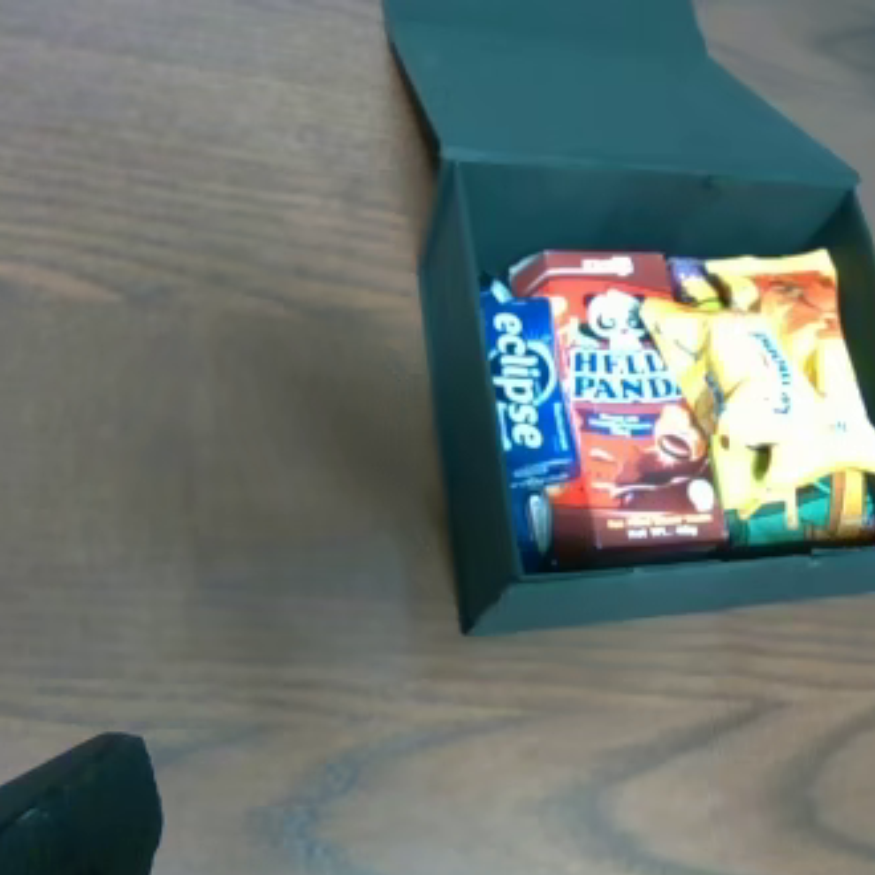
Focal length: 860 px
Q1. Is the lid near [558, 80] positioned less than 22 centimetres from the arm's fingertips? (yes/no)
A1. No

